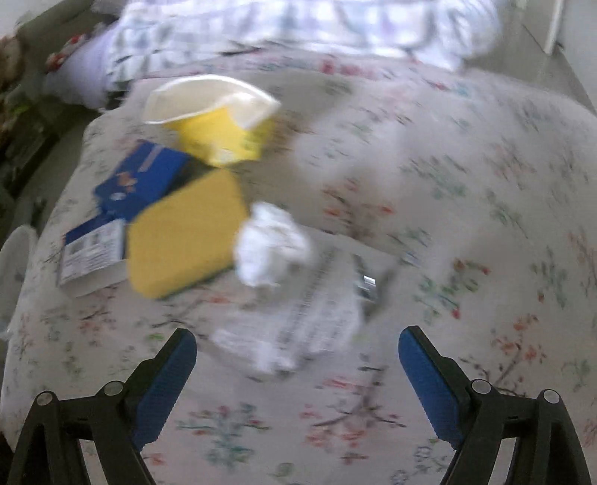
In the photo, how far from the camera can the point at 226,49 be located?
26.8 centimetres

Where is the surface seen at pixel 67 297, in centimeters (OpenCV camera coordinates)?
(-21.9, 4.3, 19.0)

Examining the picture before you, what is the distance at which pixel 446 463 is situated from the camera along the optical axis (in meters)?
0.10

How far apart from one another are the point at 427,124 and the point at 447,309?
15.3 cm

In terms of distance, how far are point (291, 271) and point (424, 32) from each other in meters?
0.25

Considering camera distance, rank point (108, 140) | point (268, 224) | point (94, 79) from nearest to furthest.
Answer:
point (268, 224) < point (108, 140) < point (94, 79)

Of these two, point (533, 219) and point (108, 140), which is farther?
point (108, 140)

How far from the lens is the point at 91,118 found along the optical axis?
3.693 ft

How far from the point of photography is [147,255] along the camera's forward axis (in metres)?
0.16

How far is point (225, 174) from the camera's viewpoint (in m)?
0.17

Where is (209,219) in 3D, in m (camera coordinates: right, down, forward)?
(-0.055, -0.019, 0.160)

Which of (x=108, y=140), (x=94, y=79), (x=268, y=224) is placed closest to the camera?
(x=268, y=224)

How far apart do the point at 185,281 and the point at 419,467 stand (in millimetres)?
174

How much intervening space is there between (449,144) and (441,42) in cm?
11.6

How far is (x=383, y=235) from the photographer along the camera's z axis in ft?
0.54

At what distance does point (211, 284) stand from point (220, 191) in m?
0.06

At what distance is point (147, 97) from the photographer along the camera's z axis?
30.1 cm

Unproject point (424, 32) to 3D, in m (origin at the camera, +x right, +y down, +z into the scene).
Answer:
(0.114, -0.204, 0.180)

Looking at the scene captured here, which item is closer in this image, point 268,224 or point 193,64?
point 268,224

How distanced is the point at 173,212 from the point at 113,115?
1.013 feet

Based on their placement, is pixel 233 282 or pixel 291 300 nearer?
pixel 291 300

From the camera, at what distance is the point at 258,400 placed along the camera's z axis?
13.7cm

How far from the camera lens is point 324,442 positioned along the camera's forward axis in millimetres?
121
